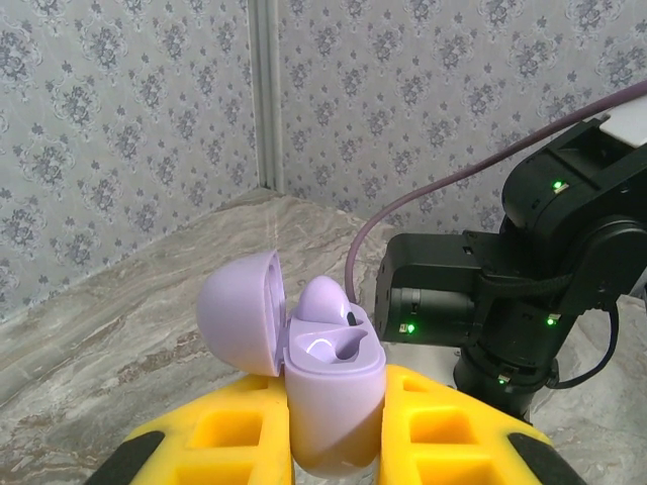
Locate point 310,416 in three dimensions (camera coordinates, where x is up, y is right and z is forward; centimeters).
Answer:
(-3.0, -0.2, 6.9)

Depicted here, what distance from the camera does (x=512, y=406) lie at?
26.1cm

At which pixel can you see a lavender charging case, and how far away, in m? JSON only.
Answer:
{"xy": [334, 404], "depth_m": 0.067}

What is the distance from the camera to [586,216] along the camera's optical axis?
0.611 feet

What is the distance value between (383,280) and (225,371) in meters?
0.275

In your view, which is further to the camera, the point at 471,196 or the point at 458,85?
the point at 471,196

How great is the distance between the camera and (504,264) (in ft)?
0.702

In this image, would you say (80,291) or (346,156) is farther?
(346,156)

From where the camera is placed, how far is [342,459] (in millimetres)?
71

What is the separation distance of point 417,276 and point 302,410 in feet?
0.539

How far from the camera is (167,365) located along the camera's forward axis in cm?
44.6

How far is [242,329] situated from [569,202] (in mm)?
179

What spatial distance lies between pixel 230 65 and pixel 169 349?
533mm

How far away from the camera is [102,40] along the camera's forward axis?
1.728 ft

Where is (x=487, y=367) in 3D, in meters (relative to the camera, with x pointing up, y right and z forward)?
(-0.079, 0.105, 0.250)

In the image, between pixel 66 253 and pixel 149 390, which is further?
pixel 66 253

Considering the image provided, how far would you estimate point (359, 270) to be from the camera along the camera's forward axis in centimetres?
61.7

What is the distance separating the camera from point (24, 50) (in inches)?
17.92
